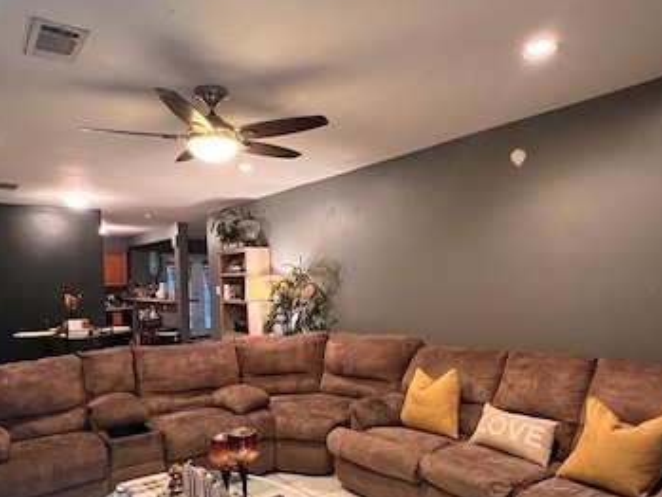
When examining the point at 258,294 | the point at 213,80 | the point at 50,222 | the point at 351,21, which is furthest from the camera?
the point at 50,222

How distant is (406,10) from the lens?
2142 mm

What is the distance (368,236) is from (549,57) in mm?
2473

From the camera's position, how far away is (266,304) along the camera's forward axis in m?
5.75

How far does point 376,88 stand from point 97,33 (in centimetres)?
146

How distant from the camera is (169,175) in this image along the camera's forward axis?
4.97 metres

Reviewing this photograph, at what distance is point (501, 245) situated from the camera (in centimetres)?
369

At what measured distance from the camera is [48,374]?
345 centimetres

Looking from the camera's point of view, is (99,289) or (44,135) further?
(99,289)

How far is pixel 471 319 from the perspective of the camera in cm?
388

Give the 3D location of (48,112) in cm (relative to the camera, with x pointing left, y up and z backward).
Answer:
(178, 83, -317)

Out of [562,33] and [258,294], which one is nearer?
[562,33]

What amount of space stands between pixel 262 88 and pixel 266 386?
2.61 meters

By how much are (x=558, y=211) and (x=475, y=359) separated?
1146mm

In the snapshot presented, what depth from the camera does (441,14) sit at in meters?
2.18

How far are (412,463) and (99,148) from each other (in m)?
3.31

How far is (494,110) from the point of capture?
11.2ft

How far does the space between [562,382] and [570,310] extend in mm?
588

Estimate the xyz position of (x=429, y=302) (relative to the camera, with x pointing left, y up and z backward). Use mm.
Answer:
(-845, -487, -4216)

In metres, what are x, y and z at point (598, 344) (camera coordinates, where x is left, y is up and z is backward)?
(-1.71, -0.63, -3.12)

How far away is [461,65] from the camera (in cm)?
268

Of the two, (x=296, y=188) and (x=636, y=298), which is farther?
(x=296, y=188)

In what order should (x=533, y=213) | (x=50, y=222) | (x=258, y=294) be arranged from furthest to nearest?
(x=50, y=222)
(x=258, y=294)
(x=533, y=213)
